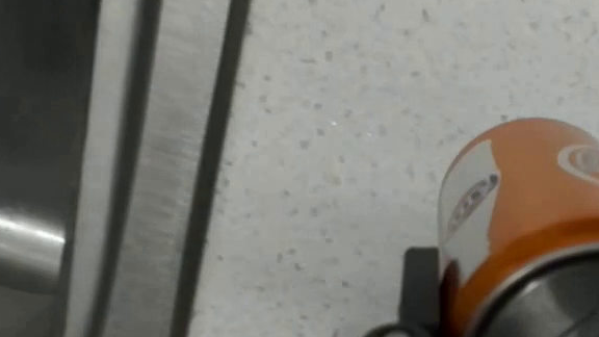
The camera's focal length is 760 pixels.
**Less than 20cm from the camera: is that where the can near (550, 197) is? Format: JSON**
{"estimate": true}

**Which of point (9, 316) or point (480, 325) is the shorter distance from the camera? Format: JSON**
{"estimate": "point (480, 325)"}

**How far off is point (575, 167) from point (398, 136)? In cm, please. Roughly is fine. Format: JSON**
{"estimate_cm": 12}

